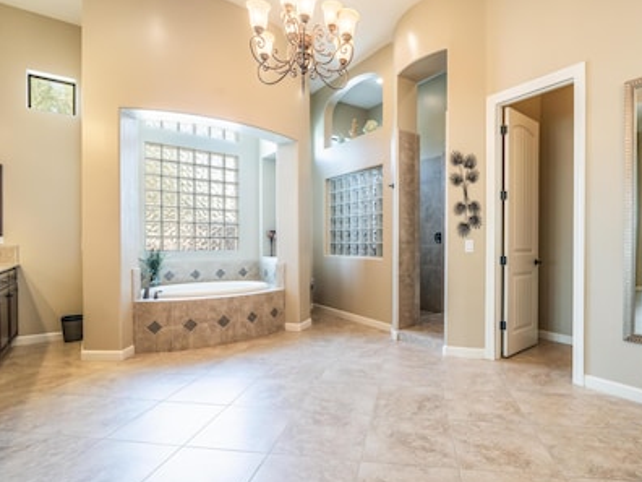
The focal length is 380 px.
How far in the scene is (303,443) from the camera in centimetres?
218

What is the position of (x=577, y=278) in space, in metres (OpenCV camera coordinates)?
(2.07, 0.30, 2.75)

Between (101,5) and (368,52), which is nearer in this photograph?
(101,5)

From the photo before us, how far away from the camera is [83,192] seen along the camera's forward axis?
401cm

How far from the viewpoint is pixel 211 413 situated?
8.75 ft

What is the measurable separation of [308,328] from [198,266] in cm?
199

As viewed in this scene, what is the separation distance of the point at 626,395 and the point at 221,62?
4.85 m

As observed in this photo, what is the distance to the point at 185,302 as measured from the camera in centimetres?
431

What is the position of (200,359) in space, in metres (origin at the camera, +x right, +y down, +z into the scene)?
(-1.13, 1.16, 3.89)

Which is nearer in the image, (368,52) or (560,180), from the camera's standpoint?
(560,180)

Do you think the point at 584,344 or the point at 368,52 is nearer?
the point at 584,344

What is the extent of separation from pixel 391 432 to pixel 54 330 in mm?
4324

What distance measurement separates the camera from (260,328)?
4719 mm

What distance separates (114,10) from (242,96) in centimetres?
132

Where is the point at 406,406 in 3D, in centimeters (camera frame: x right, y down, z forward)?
(62, 116, 257)

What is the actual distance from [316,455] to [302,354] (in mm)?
1866

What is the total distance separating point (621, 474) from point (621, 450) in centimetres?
26

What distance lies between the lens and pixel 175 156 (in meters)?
5.86

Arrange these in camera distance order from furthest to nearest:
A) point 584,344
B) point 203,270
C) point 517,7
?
point 203,270 > point 517,7 > point 584,344

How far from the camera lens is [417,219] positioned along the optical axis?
4685 mm

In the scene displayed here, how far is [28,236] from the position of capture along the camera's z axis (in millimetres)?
4725

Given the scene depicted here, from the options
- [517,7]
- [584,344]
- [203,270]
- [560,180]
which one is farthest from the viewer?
[203,270]

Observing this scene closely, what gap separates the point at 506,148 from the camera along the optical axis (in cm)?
345
